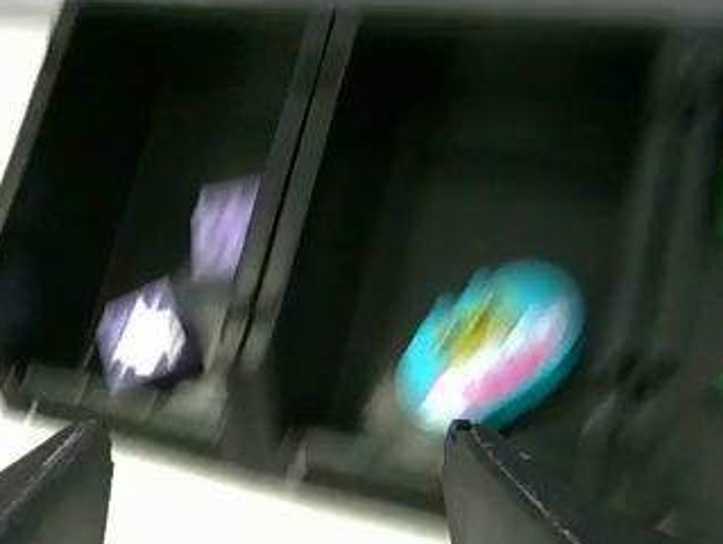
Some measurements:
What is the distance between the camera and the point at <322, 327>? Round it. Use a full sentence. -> Measured from the camera, the point at <322, 327> is 33 cm away.
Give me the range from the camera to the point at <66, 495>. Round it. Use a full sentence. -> Looking through the camera, the point at <66, 495> is about 12 cm away.
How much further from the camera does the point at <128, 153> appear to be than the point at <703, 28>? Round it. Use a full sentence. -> The distance from the camera to the point at <128, 153> exceeds that to the point at <703, 28> by 11 cm.
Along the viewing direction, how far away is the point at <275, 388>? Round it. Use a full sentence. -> The distance between the lens and the point at <275, 388> is 30 cm.
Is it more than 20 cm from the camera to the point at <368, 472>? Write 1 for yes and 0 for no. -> 1
